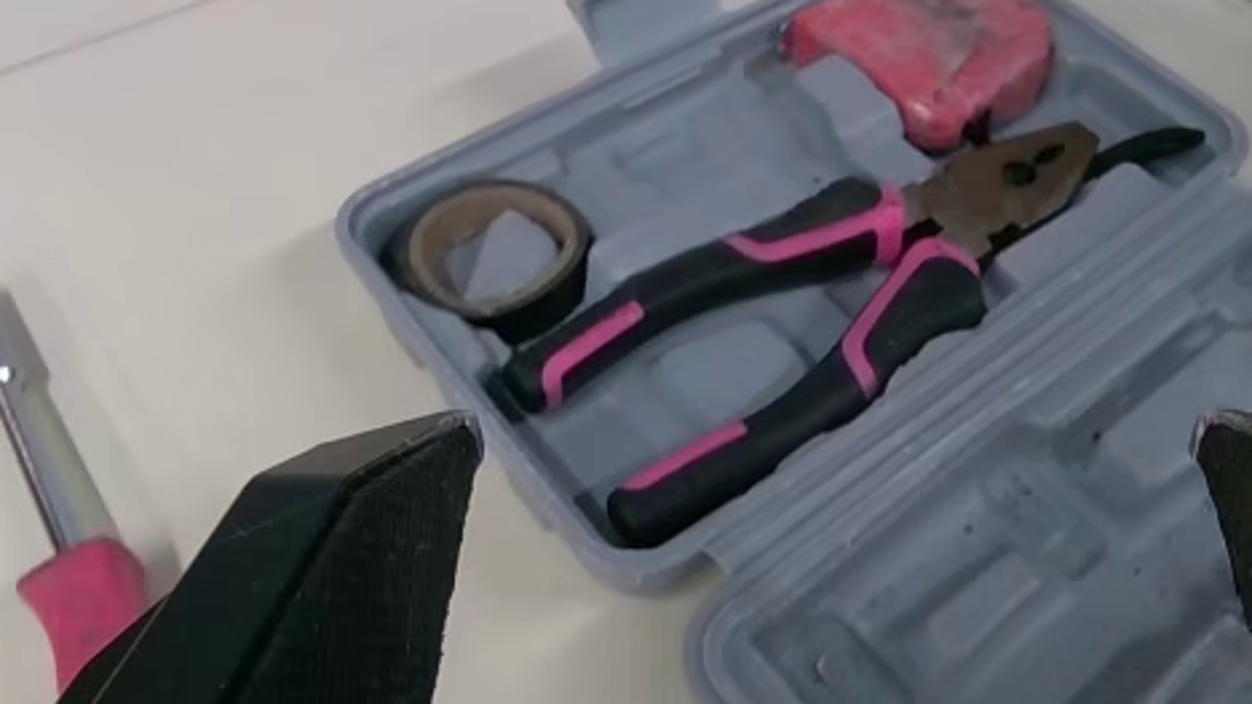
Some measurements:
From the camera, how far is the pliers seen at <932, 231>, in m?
0.249 m, roughly.
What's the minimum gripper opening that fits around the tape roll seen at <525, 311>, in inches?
I'd put it at 1.7 in.
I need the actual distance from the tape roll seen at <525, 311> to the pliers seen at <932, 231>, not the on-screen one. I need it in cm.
Estimated: 9.6 cm.
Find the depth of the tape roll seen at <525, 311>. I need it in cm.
23.3 cm or so.
